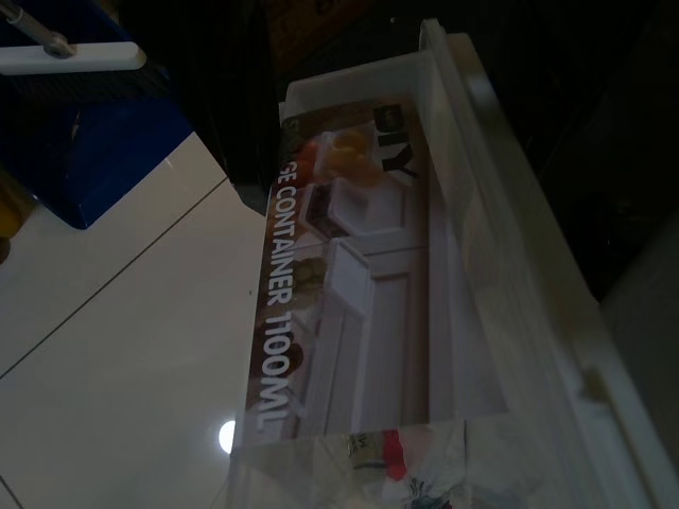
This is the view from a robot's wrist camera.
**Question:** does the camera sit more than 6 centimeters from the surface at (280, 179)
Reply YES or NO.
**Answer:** YES

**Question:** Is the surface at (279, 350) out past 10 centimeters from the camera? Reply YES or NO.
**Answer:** NO

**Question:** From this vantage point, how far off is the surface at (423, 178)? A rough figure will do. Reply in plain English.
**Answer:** The surface at (423, 178) lies at roughly 9 centimeters from the camera.

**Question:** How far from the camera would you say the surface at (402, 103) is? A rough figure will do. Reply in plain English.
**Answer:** The distance between the lens and the surface at (402, 103) is 10 centimeters.

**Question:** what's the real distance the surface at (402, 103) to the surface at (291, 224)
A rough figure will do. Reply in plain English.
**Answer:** The distance from the surface at (402, 103) to the surface at (291, 224) is 4 centimeters.

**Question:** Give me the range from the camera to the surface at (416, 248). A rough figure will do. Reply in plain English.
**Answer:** The estimated depth of the surface at (416, 248) from the camera is 9 centimeters.

